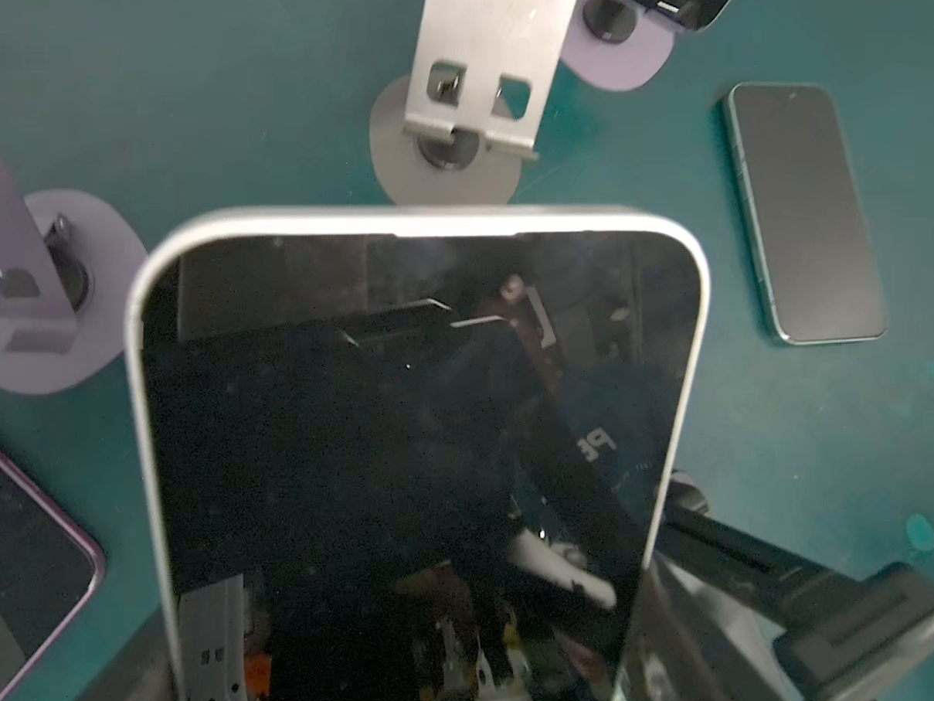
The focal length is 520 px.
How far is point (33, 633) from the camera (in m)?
0.200
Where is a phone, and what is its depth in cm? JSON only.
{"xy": [803, 216], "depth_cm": 29.9}
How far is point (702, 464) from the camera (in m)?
0.261
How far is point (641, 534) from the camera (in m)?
0.074
